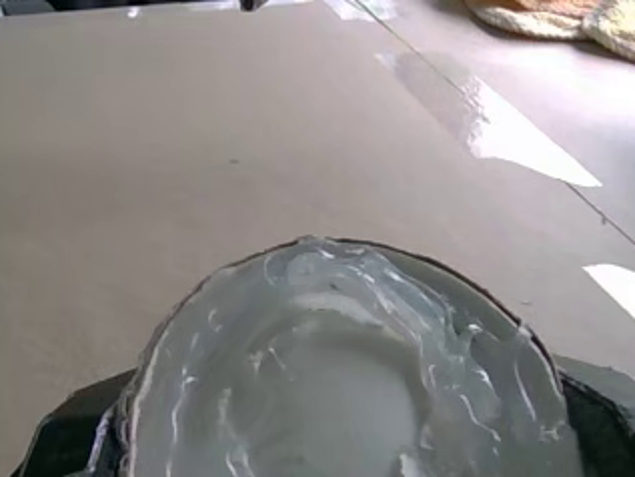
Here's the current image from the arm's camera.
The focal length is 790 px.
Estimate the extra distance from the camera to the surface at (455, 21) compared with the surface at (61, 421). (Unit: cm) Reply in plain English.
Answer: From the viewpoint, the surface at (455, 21) is farther than the surface at (61, 421) by approximately 58.4 centimetres.
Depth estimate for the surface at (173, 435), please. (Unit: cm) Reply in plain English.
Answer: The distance from the camera to the surface at (173, 435) is 7.2 centimetres.
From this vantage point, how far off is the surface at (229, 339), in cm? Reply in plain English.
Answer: The picture puts the surface at (229, 339) at a depth of 8.2 centimetres.
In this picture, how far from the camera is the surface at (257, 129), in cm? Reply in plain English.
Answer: The camera's distance to the surface at (257, 129) comes out to 47.8 centimetres.
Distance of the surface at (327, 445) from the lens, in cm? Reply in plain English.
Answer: From the viewpoint of this photo, the surface at (327, 445) is 7.4 centimetres away.
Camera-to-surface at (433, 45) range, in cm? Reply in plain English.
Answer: Looking through the camera, the surface at (433, 45) is about 61.4 centimetres away.
